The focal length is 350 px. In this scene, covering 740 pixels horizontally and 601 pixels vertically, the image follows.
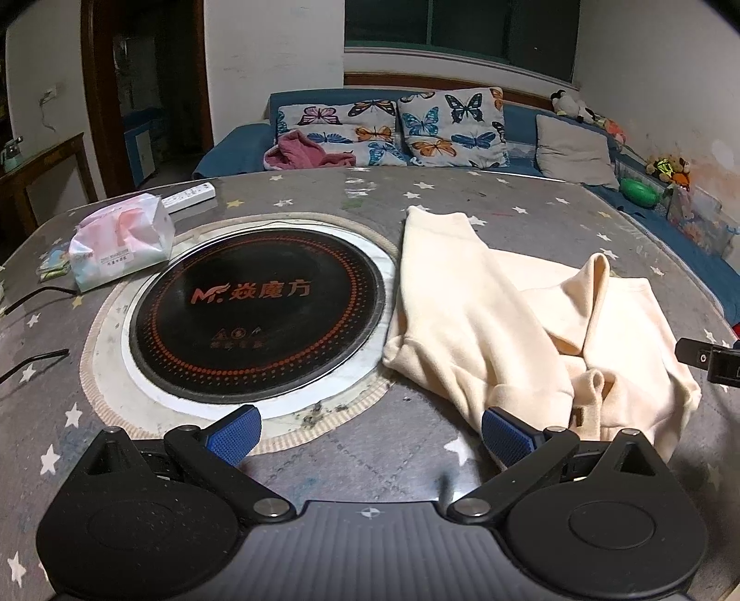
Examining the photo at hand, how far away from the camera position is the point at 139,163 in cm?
226.7

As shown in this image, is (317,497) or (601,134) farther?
(601,134)

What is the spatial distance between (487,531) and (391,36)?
2817mm

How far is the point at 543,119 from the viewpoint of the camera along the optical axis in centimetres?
163.1

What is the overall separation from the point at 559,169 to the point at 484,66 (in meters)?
1.012

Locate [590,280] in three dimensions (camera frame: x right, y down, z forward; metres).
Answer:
(0.176, -0.036, 0.235)

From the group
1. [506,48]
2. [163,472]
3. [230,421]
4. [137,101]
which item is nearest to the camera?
[163,472]

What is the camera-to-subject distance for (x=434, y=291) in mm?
265

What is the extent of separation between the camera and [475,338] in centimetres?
22.3

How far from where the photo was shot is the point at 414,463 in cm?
17.7

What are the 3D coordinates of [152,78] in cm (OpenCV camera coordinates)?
(-228.3, -256.7, 231.0)

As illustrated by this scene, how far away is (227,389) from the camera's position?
0.703 feet

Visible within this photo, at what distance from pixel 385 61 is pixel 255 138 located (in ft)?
4.061

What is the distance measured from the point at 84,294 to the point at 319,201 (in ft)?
1.039

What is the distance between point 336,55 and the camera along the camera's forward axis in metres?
1.453

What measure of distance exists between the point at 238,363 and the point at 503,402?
0.177 metres

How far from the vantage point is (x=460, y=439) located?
189 mm

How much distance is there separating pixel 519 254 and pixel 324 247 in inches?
8.04

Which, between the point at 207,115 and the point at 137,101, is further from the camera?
the point at 137,101

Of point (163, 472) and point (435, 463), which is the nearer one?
point (163, 472)

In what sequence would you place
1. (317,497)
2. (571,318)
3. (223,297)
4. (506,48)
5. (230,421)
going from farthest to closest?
(506,48) → (223,297) → (571,318) → (317,497) → (230,421)

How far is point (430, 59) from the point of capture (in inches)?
70.91

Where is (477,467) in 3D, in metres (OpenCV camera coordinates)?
(0.059, 0.080, 0.175)
